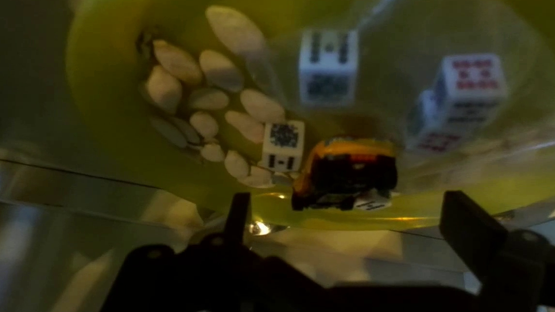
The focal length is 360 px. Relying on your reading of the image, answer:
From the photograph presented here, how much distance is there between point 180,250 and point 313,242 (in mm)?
92

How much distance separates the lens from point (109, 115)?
0.132 metres

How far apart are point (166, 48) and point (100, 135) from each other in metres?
0.052

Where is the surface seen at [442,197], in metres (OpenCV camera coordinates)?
(0.085, 0.021, 0.181)

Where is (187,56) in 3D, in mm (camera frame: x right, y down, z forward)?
(-28, -31, 112)

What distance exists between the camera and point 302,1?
89mm

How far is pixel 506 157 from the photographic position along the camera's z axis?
0.471ft

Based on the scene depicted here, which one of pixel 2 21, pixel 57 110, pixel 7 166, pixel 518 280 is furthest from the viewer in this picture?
pixel 7 166

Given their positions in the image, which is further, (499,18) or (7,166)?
(7,166)

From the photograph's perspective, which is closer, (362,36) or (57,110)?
(362,36)

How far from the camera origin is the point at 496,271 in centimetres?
9.0

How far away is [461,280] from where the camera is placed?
0.285 meters

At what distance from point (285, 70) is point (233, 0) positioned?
26 mm

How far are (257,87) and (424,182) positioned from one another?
0.099m

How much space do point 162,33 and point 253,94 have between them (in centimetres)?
3.5

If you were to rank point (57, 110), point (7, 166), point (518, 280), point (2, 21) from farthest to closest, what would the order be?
point (7, 166)
point (57, 110)
point (2, 21)
point (518, 280)

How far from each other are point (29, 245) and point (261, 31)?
196mm

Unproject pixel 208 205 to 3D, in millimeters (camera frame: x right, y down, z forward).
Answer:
(-38, 27, 195)

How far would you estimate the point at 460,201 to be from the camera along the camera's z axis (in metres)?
0.144

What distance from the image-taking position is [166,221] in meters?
0.229

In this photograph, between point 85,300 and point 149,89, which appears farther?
point 85,300

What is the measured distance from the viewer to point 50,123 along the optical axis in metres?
0.171

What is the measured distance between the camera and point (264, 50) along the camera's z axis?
105 mm
